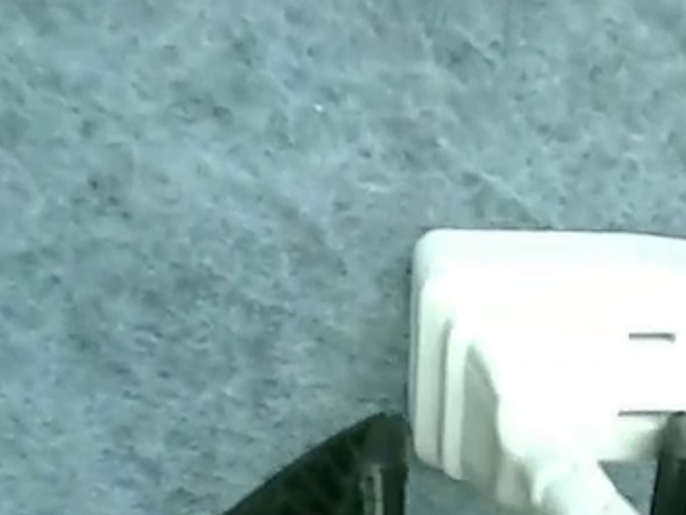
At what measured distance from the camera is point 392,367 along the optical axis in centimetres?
15.9

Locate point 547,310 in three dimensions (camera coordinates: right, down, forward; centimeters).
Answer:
(3.0, 0.8, 12.9)

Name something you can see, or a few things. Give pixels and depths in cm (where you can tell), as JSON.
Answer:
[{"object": "white outlet block", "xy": [594, 329], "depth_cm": 12.8}, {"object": "white plug", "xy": [547, 484]}]

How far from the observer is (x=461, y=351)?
0.131 meters

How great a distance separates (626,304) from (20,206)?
97mm

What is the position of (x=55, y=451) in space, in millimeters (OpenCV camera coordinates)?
(-51, 35, 170)

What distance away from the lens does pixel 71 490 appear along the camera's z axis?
17.3 centimetres

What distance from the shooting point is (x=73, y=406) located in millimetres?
166

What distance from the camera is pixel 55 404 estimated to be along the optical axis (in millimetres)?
166

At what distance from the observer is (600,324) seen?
0.128 meters

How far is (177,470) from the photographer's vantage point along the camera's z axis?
0.558ft

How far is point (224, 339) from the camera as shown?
15.9 cm
